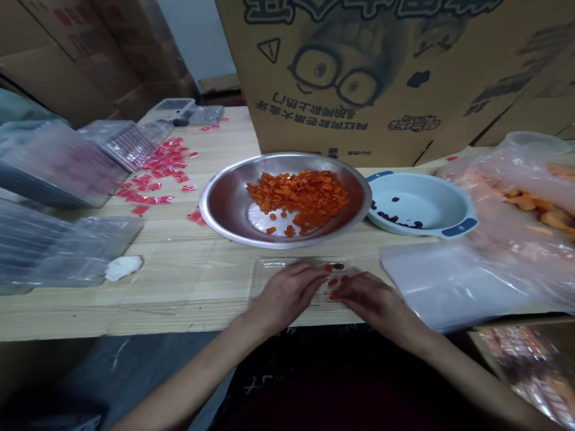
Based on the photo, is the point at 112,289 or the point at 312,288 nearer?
the point at 312,288

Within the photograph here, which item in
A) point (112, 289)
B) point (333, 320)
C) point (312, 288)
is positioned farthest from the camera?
point (112, 289)

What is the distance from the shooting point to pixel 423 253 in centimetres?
39.6

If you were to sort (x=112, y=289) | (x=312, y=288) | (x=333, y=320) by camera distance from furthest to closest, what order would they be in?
1. (x=112, y=289)
2. (x=333, y=320)
3. (x=312, y=288)

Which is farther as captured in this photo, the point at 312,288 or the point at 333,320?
the point at 333,320

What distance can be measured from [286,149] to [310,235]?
0.335 m

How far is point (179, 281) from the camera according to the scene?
15.89 inches

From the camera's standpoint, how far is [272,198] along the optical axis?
0.512 m

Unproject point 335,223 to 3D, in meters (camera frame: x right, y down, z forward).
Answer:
(0.113, 0.024, 0.437)

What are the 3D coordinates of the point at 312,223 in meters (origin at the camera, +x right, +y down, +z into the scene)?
(0.063, 0.026, 0.468)

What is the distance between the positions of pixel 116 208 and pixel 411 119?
83.5cm

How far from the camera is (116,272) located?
0.418 m

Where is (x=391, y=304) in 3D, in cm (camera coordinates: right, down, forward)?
(14.1, 16.1, 24.7)

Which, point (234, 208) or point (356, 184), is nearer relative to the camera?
point (356, 184)

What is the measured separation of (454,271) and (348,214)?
274 millimetres

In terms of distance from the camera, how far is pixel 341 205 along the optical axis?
462 mm

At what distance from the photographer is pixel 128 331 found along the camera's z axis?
34.4 cm

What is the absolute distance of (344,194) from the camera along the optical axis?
1.531 ft

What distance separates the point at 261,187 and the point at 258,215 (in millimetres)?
107

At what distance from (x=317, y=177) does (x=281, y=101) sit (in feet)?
0.766

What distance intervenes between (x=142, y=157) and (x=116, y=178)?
148mm

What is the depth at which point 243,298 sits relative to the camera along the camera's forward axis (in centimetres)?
36.6

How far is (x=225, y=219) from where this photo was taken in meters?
0.449
